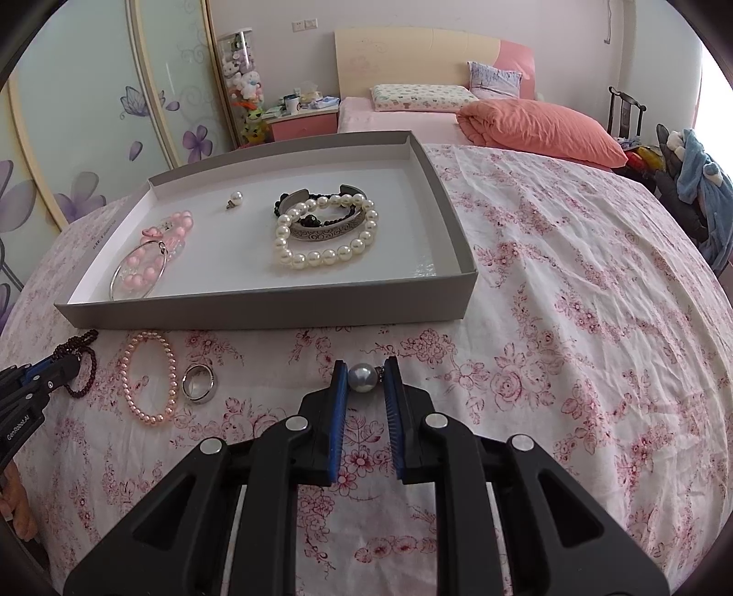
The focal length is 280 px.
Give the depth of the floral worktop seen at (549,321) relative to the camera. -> 13.6 cm
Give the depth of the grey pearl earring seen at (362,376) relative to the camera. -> 11.9 cm
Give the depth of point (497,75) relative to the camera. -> 134.6 cm
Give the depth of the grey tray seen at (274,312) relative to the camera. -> 13.1 cm
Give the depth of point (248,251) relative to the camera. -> 19.0 cm
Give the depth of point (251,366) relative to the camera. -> 13.4 cm
